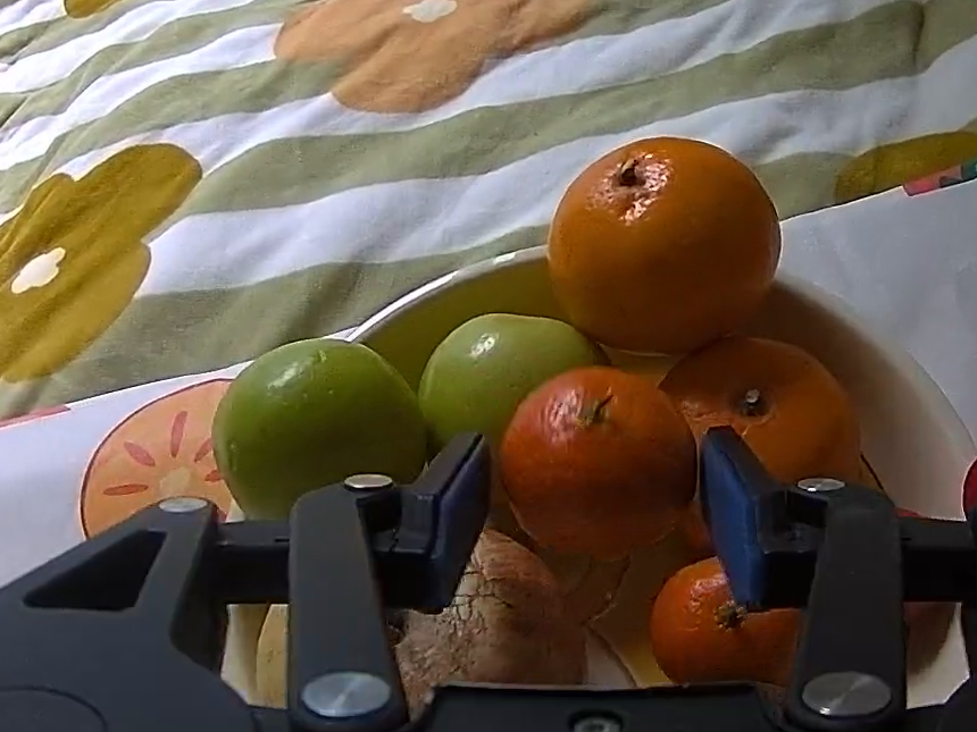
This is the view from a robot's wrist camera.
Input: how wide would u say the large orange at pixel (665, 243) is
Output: The width of the large orange at pixel (665, 243) is 5.9 cm.
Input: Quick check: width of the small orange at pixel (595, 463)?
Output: To fit around the small orange at pixel (595, 463), the fingers should spread 3.2 cm.
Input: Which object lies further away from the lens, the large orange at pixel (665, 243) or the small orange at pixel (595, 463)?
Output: Of the pair the large orange at pixel (665, 243) and the small orange at pixel (595, 463), the one farther out is the large orange.
